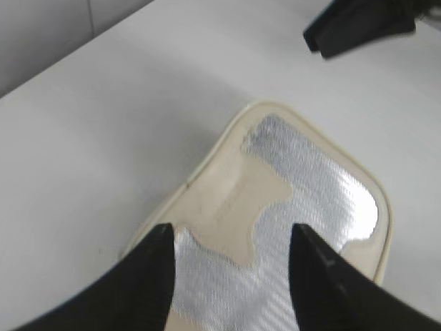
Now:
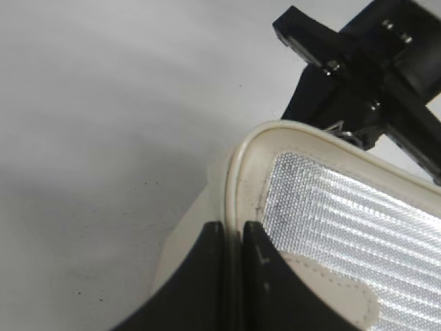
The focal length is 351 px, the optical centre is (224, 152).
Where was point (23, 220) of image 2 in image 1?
[119, 154]
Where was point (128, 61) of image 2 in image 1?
[204, 83]
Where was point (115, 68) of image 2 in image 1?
[195, 86]
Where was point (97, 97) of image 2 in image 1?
[179, 100]
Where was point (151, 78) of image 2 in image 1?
[215, 96]
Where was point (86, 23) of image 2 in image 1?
[186, 58]
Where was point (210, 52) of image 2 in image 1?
[260, 87]
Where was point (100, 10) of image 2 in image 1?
[196, 52]
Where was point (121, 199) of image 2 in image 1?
[175, 158]
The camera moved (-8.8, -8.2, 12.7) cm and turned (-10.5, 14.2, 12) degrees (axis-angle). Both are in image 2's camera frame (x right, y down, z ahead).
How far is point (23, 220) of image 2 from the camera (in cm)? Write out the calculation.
In image 1: (119, 154)
Lens distortion: small
Without the rotation = (119, 154) rotated by (10.5, -14.2, -12) degrees = (9, 120)
Parallax in y = 120 − 220 = -100 px
Pixels from centre = 120 − 152 = -32 px
Depth = (focal length × move down − pixels from centre × move ahead) ÷ parallax = (351 × (-8.2) − (-32) × 12.7) ÷ (-100) = (-2878.2 − (-406.4)) ÷ (-100) = -2471.8 ÷ (-100) = 24.7 cm
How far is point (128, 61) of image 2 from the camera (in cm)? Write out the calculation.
In image 1: (204, 83)
Lens distortion: small
Without the rotation = (204, 83) rotated by (10.5, -14.2, -12) degrees = (87, 24)
Parallax in x = 87 − 128 = -41 px
Pixels from centre = 87 − 224 = -137 px
Depth = (focal length × move right − pixels from centre × move ahead) ÷ parallax = (351 × (-8.8) − (-137) × 12.7) ÷ (-41) = (-3088.8 − (-1739.9)) ÷ (-41) = -1348.9 ÷ (-41) = 32.9 cm
